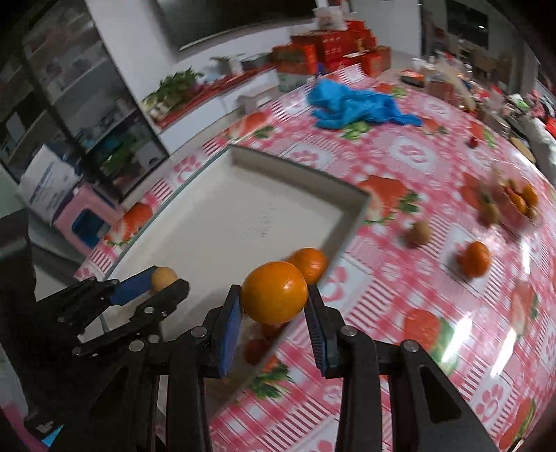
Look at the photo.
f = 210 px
Prompt: I'm about to grab the orange at (275, 289). How wide is it?
Response: The true width of the orange at (275, 289) is 33mm.

Prompt: Which is farther from the spot the photo was taken from, the orange at (275, 289) or the white tray at (253, 206)?
Response: From the camera's viewpoint, the farther of the orange at (275, 289) and the white tray at (253, 206) is the white tray.

Prompt: distance the orange at (275, 289) and the white tray at (253, 206)
Response: The direct distance between the orange at (275, 289) and the white tray at (253, 206) works out to 168mm.

